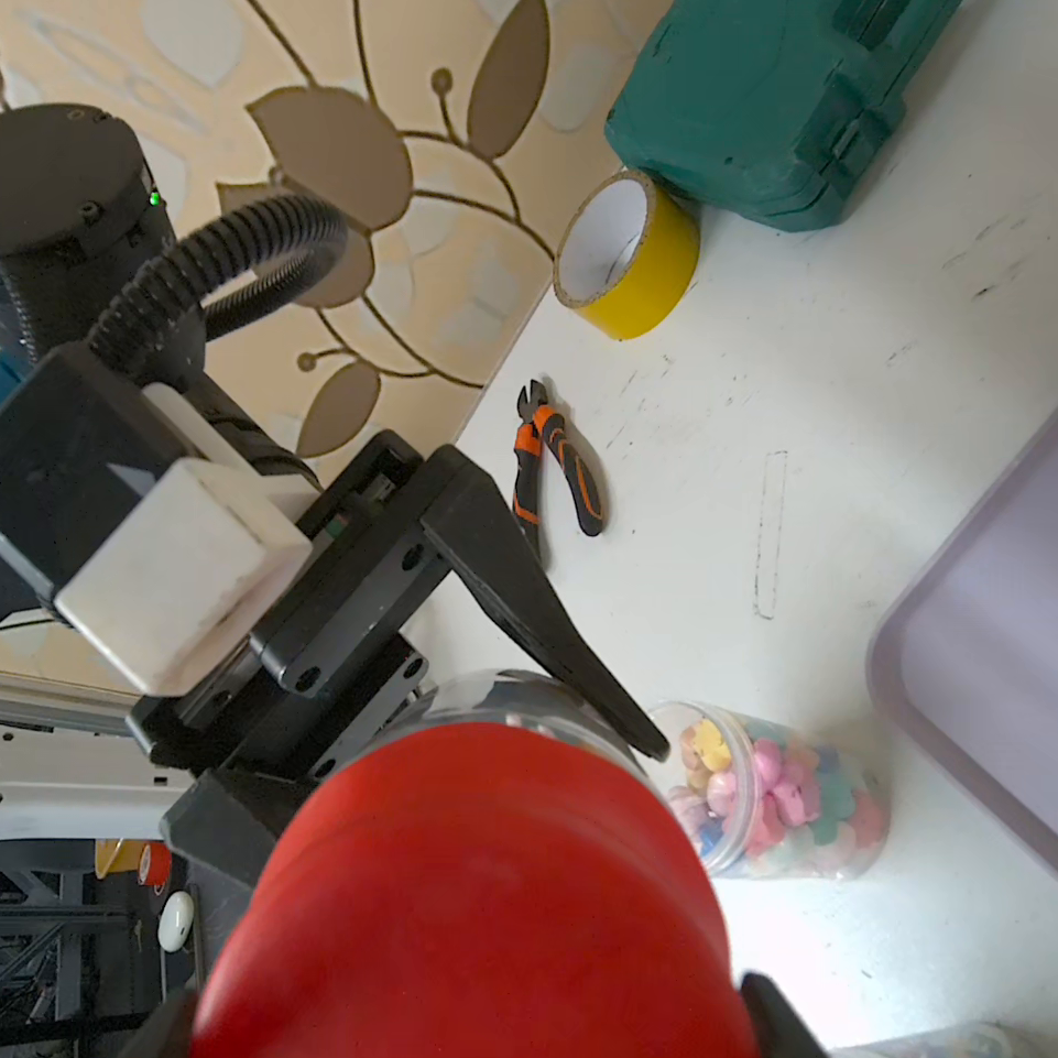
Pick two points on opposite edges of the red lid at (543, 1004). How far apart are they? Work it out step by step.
Physical size: about 6.0 cm
Opposite edges: (200, 1004), (741, 1004)
Size in the image = 741 - 200 = 541 px
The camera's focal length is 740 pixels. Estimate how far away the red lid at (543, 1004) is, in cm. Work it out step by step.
Depth = focal length * physical size / size in the image = 740 * 6.0 / 541 = 8.2 cm
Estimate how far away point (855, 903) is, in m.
0.332
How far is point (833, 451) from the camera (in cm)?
38.4
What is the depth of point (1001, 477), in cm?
31.6
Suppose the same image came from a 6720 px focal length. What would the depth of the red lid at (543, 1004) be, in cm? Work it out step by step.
Depth = focal length * physical size / size in the image = 6720 * 6.0 / 541 = 74.5 cm
